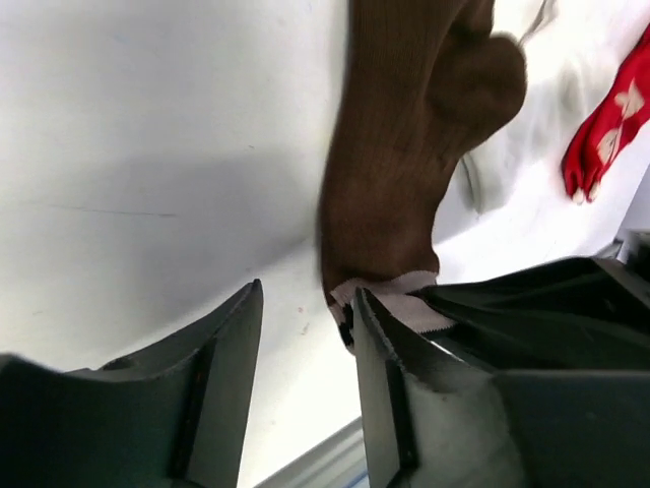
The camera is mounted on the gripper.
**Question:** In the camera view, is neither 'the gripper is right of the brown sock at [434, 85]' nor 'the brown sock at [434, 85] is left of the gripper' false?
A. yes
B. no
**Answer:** B. no

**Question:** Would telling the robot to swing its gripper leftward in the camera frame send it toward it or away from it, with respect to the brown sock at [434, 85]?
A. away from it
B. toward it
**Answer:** A. away from it

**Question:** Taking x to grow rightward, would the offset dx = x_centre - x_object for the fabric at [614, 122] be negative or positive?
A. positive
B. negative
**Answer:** B. negative

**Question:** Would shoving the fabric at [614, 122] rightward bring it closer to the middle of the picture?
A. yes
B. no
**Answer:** B. no

